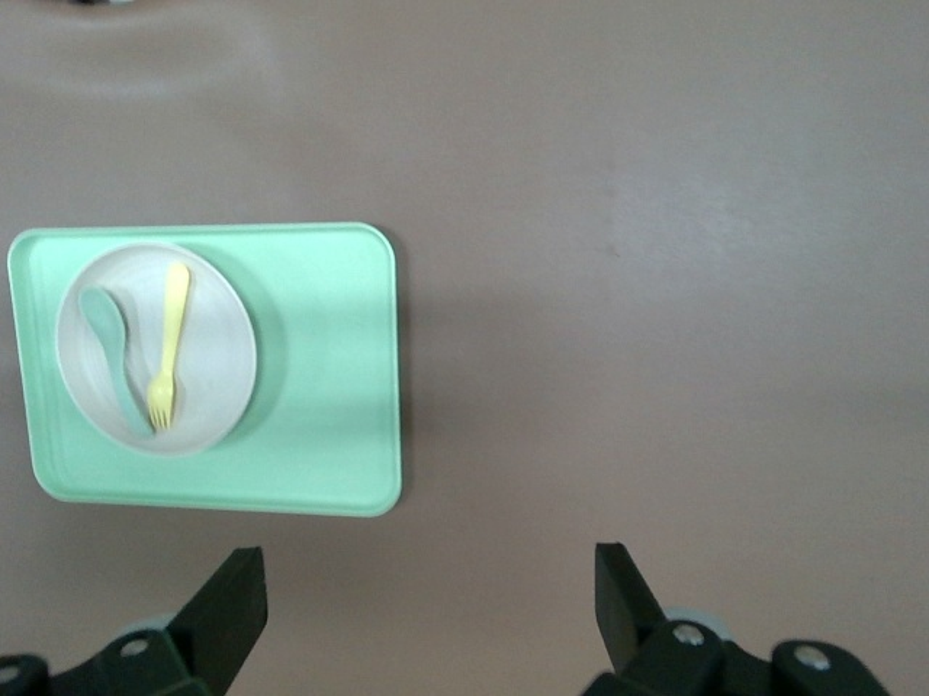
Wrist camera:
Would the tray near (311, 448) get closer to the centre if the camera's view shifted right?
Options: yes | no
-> no
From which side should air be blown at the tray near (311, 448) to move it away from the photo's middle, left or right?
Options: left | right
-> right
